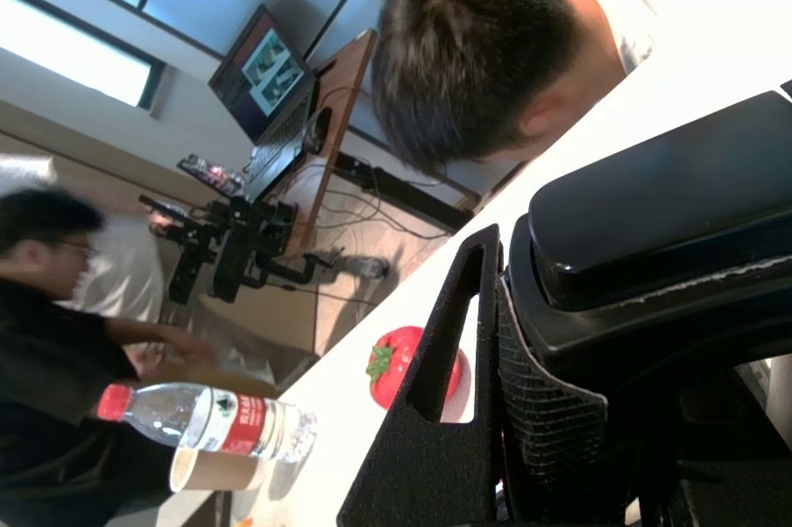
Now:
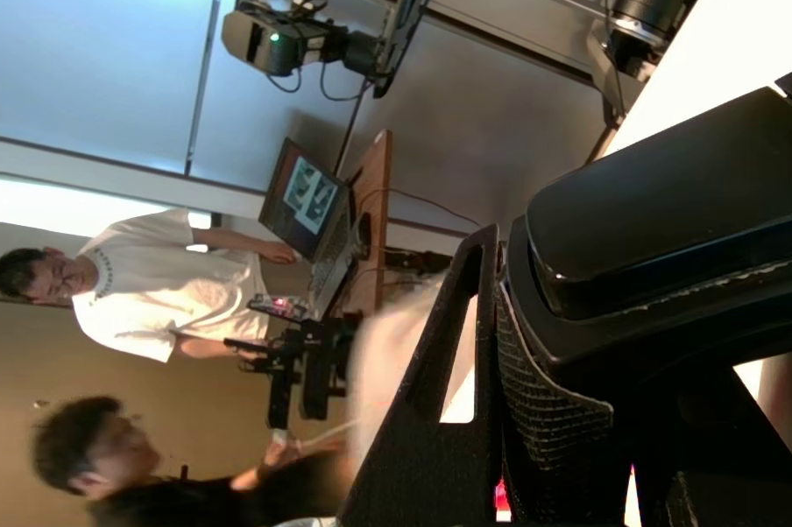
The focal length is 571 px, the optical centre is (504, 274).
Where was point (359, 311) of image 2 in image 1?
[296, 205]
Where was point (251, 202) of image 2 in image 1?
[205, 62]
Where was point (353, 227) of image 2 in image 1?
[310, 118]
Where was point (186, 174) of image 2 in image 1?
[138, 9]
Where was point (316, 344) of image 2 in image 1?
[242, 225]
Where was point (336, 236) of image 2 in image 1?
[289, 124]
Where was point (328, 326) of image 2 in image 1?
[259, 211]
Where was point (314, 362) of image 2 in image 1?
[235, 243]
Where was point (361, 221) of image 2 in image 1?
[320, 115]
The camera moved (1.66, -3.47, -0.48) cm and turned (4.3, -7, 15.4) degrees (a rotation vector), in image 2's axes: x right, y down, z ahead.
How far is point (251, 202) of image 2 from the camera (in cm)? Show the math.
Match in image 1: (205, 62)
Lens distortion: small
Corrected for the turn = (205, 62) rotated by (-4.3, 7, -15.4) degrees = (257, 190)
Disparity in y = 190 - 202 = -12 px
Pixels from centre = 190 - 274 = -84 px
Depth = (focal length * move down - pixels from centre * move ahead) / disparity = (571 * (-3.47) - (-84) * (-0.48)) / (-12) = (-1981.37 - 40.32) / (-12) = -2021.69 / (-12) = 168.5 cm
